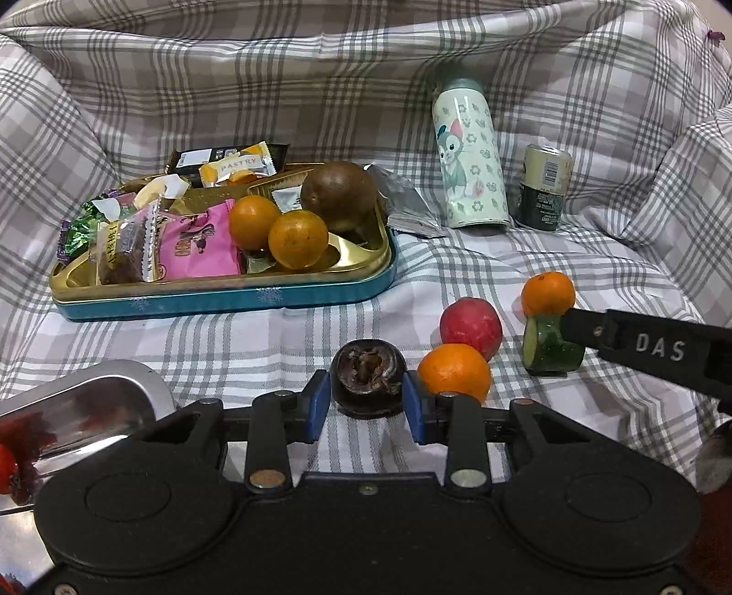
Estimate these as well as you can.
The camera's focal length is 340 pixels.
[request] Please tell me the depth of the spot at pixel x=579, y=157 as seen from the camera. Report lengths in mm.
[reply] approximately 330 mm
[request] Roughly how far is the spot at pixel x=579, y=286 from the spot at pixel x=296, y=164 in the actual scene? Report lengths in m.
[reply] approximately 0.325 m
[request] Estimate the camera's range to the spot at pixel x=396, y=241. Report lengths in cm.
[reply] approximately 27.0 cm
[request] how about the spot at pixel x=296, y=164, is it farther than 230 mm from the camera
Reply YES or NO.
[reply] YES
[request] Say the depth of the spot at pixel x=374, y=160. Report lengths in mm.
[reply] approximately 381 mm
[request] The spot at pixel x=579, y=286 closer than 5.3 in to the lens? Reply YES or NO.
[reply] NO
